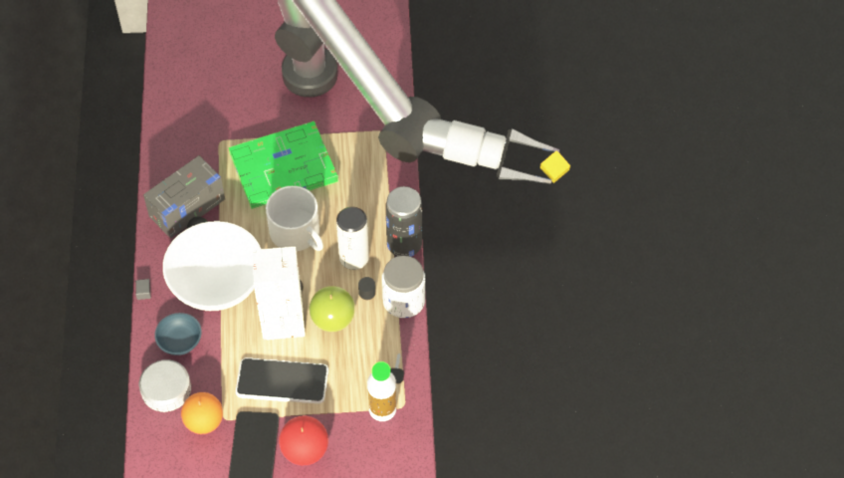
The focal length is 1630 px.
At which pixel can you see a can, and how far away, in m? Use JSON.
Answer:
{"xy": [352, 238], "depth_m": 2.820}

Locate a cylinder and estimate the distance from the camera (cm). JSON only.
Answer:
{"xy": [366, 288], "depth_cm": 286.0}

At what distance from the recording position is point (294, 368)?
9.192 feet

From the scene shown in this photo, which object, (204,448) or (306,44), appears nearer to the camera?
(204,448)

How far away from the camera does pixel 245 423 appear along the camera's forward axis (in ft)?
9.014

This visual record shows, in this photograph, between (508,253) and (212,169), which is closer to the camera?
(212,169)

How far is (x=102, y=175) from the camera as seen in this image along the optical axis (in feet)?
13.027

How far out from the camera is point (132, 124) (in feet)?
13.288

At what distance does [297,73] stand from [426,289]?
2.833 feet

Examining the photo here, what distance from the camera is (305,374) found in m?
2.796

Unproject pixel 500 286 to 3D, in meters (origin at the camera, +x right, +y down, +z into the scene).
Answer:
(0.183, 0.110, 3.809)

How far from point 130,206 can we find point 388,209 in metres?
1.278

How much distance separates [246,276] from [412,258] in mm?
309

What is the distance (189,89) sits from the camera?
3.128 metres

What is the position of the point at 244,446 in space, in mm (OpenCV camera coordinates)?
(-297, 347, 2726)

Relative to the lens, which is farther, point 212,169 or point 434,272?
point 434,272

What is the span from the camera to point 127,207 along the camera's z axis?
12.869 ft

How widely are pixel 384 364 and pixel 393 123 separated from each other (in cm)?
48.2

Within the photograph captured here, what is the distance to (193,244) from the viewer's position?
9.537 ft
